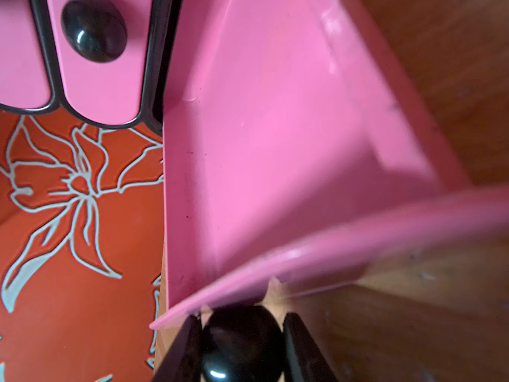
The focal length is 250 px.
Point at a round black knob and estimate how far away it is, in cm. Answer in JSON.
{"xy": [93, 23], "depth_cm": 12.1}
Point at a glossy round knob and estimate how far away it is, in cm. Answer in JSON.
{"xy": [243, 343], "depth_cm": 8.2}
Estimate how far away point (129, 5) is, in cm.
13.5
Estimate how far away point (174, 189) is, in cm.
18.8
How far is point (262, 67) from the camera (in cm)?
11.8
